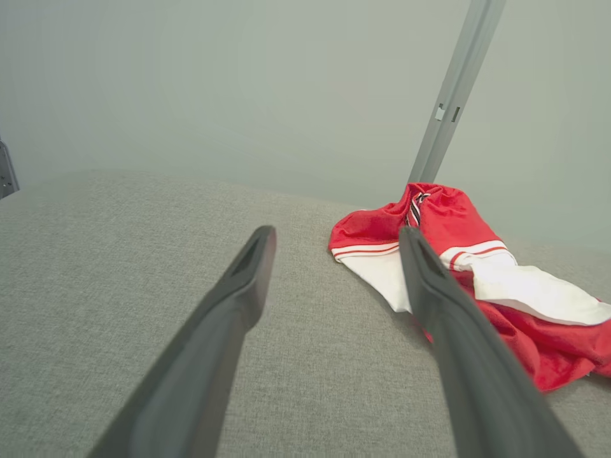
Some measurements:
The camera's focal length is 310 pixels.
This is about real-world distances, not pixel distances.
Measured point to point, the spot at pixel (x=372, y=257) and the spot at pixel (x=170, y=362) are 0.270 m apart.
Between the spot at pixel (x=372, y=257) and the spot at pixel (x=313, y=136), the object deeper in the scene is the spot at pixel (x=313, y=136).
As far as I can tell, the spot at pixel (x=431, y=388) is 0.212 m from the camera.
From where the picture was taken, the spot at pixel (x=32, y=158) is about 0.700 m away.
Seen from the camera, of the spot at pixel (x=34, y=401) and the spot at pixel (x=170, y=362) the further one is the spot at pixel (x=34, y=401).
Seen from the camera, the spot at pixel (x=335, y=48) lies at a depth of 0.584 m.
